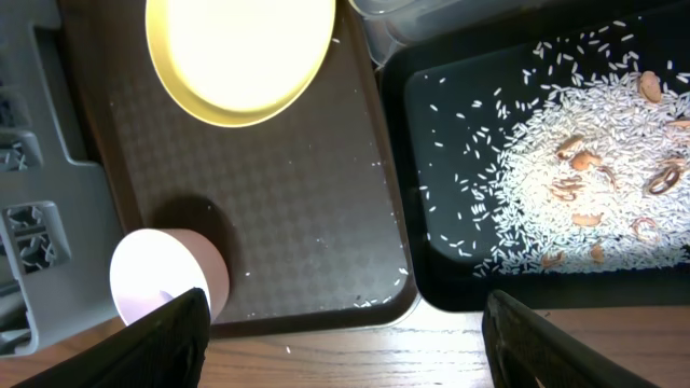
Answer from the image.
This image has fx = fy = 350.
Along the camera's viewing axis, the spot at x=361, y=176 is 29.3 cm out.
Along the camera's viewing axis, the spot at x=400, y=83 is 27.1 cm out.
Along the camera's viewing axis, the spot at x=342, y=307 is 31.6 cm out.
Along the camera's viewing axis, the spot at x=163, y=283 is 36.7 cm out.
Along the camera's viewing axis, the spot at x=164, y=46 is 32.6 cm out.
